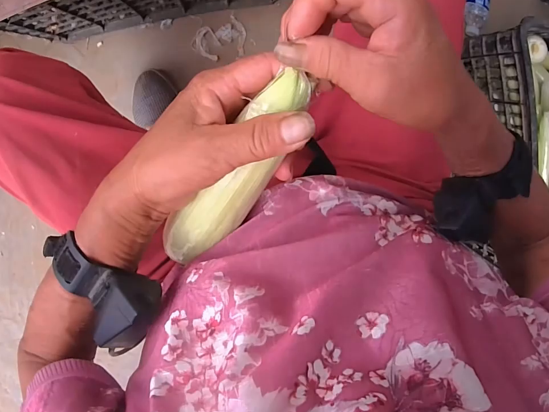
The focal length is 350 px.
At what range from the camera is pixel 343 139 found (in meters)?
0.368

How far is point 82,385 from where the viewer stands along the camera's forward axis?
0.649ft

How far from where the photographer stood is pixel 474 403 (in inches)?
4.79

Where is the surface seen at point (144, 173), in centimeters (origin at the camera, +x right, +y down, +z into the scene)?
(-7.2, -1.8, 18.5)

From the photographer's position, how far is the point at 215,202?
0.763ft

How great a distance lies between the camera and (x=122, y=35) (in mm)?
549

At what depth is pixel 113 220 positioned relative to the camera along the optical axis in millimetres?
203

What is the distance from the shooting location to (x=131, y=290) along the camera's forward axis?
0.204 m

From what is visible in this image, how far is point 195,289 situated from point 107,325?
0.069 m

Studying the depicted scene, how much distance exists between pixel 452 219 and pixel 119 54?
603 millimetres

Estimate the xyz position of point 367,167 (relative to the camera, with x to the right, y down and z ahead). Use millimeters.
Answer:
(98, -40, 356)

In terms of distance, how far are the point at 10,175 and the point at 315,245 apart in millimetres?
264

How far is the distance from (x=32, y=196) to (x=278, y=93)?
0.794 ft

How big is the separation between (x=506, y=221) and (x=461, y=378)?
0.534 ft

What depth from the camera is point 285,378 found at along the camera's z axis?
0.492ft

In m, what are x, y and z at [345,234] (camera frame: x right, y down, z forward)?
(0.048, 0.019, 0.234)

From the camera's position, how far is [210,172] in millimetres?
178
